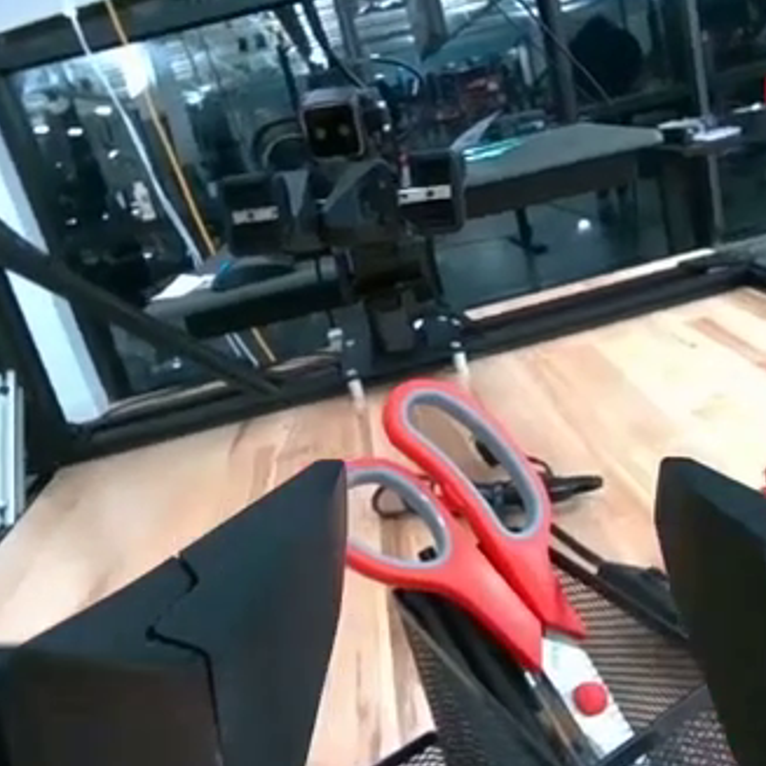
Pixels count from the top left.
### Determine if the end effector, advanced 6 cm along its pointing direction, would still be short of the scissors. Return a boolean.
True

### In the end effector frame, what up/down move lines me up with the scissors (cm)?
down: 10

